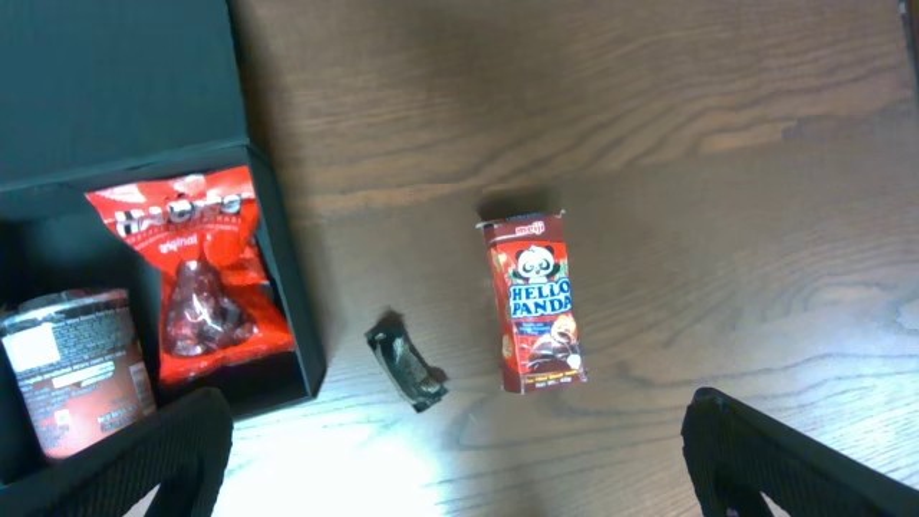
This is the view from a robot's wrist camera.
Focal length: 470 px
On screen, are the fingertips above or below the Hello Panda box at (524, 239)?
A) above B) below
B
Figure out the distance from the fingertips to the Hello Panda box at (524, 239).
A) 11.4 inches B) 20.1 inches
A
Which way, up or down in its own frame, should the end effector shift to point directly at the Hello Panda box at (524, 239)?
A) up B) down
B
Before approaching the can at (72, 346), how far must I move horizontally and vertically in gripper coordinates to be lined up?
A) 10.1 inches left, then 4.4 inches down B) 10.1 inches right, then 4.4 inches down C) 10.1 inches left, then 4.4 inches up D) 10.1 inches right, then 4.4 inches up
A
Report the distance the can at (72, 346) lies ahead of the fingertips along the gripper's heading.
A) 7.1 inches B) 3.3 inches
A
